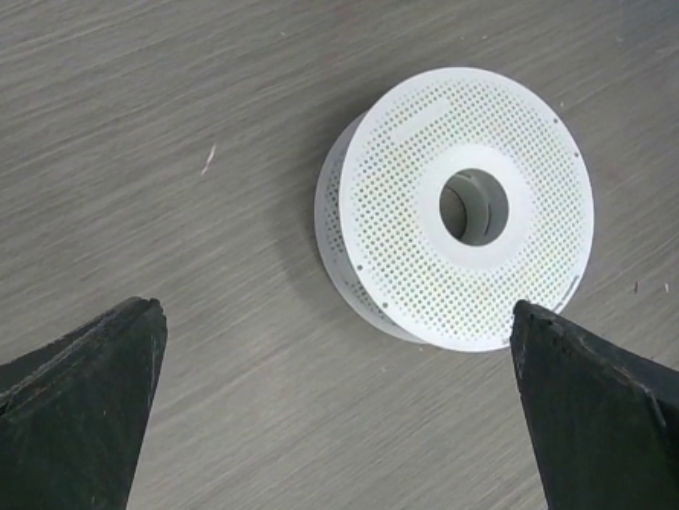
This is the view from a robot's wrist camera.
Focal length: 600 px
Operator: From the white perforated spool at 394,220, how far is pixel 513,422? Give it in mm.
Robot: As the crow flies, the white perforated spool at 394,220 to pixel 513,422 is 212 mm.
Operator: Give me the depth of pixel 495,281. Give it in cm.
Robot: From where the picture was taken, pixel 495,281 is about 41.6 cm away.
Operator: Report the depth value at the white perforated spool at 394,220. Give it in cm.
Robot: Along the camera's viewing axis, the white perforated spool at 394,220 is 39.6 cm out.
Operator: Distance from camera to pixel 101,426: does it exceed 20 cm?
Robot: No.
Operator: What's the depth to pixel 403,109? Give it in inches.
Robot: The range from the camera to pixel 403,109 is 15.8 in.
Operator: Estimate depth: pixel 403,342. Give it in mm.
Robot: Relative to the camera, pixel 403,342 sits at a depth of 464 mm.
